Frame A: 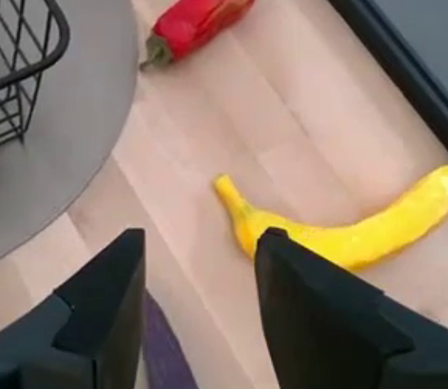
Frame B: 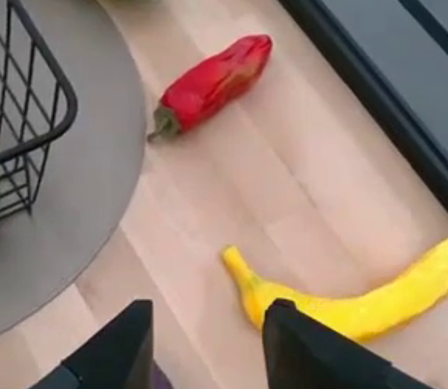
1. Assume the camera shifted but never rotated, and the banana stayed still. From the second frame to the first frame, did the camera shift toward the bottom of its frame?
Yes.
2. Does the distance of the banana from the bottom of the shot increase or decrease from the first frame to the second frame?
Decrease.
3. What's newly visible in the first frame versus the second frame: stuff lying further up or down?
Down.
